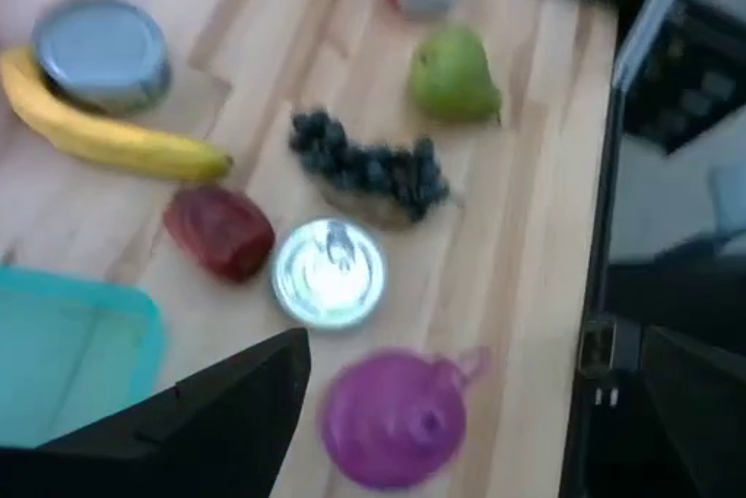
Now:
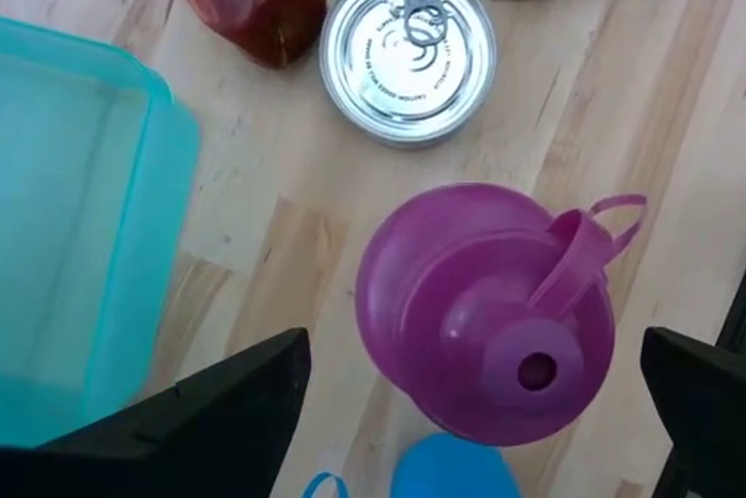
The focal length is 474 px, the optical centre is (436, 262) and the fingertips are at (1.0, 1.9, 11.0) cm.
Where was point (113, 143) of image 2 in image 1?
[98, 352]
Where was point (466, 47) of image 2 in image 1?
[368, 264]
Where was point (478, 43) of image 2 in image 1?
[375, 261]
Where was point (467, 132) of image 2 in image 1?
[372, 316]
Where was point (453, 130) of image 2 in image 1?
[364, 317]
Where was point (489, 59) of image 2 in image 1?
[383, 270]
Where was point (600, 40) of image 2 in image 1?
[453, 253]
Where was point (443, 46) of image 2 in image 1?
[353, 265]
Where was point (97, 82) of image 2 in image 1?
[91, 306]
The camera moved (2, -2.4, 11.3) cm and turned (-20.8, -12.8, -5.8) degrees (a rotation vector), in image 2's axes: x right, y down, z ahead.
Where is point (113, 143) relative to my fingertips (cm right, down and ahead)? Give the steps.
Same point in image 1: (98, 352)
Lens distortion: small
Corrected for the turn = (98, 352) rotated by (20.8, 12.8, 5.8) degrees = (238, 151)
Shift in x = 238 − 113 = 125 px
Pixels from centre = 238 − 436 = -198 px
Depth = (focal length × move right − pixels from centre × move ahead) / shift = (474 × 2 − (-198) × 11.3) / 125 = (948 − (-2237.4)) / 125 = 3185.4 / 125 = 25.5 cm
Right of the camera ≈ -17.6 cm
Down from the camera ≈ -6.4 cm
From the fingertips = (right, down, depth) − fingertips = (-17.6, -6.4, 25.5) − (1.0, 1.9, 11.0) = (-18.6, -8.3, 14.5) cm
Would closing now pinch that exact spot? no
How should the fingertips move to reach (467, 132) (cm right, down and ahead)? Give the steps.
Same point in image 1: (372, 316)
Lens distortion: small
Corrected for the turn = (372, 316) rotated by (20.8, 12.8, 5.8) degrees = (483, 139)
Shift in x = 483 − 467 = 16 px
Pixels from centre = 483 − 436 = 47 px
Depth = (focal length × move right − pixels from centre × move ahead) / shift = (474 × 2 − 47 × 11.3) / 16 = (948 − 531.1) / 16 = 416.9 / 16 = 26.1 cm
Right of the camera = (x − centre x) × depth / focal length = (467 − 436) × 26.1 / 474 = 1.7 cm
Down from the camera = (y − centre y) × depth / focal length = (132 − 262) × 26.1 / 474 = -7.2 cm
From the fingertips = (right, down, depth) − fingertips = (1.7, -7.2, 26.1) − (1.0, 1.9, 11.0) = (0.7, -9.1, 15.1) cm
Would closing now pinch that exact spot? no
